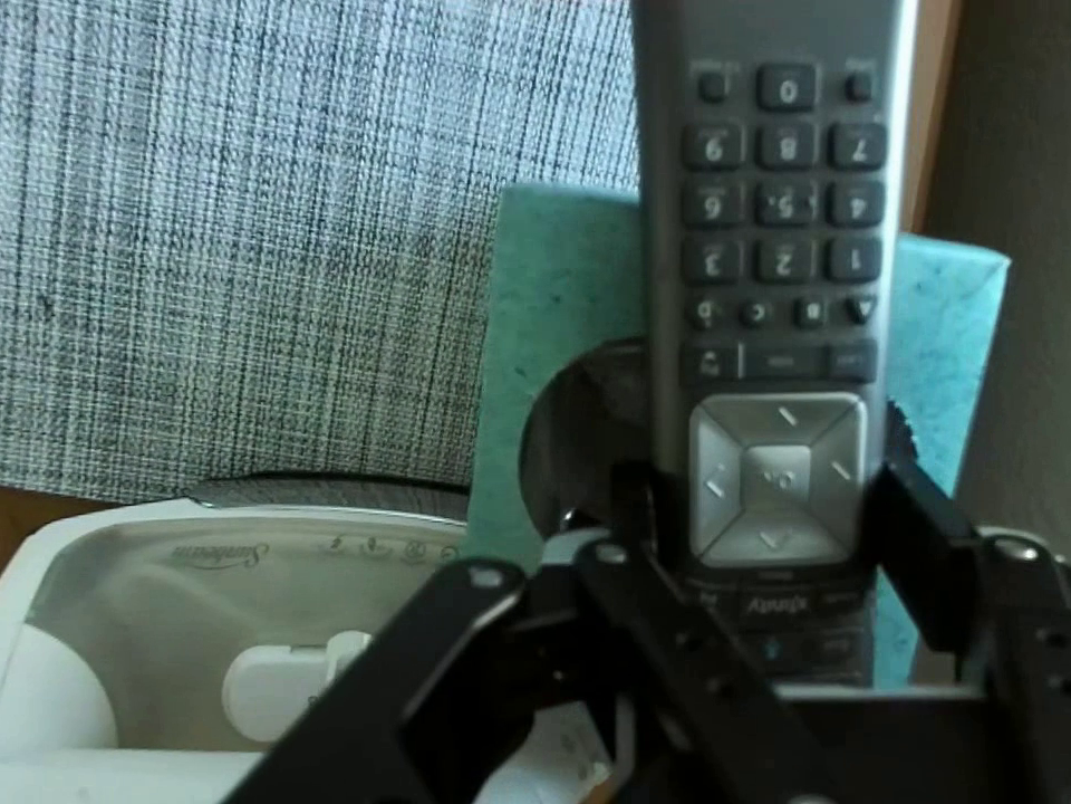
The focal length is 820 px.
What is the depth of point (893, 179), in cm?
13.9
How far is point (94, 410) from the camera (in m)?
0.296
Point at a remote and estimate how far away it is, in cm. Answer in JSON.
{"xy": [774, 76], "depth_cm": 13.4}
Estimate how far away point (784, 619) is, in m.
0.155
